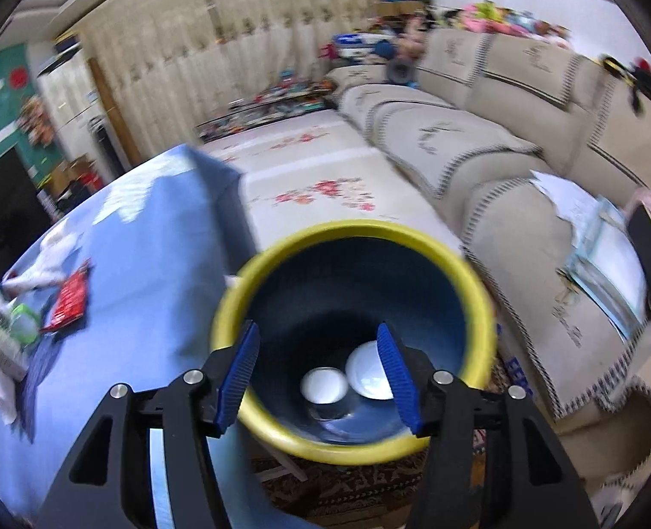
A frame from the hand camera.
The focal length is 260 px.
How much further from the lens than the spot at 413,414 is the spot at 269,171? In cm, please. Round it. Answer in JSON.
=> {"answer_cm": 134}
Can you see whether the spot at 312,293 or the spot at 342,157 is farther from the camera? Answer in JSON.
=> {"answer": "spot at 342,157"}
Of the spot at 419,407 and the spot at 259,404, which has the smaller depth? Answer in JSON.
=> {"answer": "spot at 419,407"}
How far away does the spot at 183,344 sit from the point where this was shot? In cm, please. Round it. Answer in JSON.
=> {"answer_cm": 17}
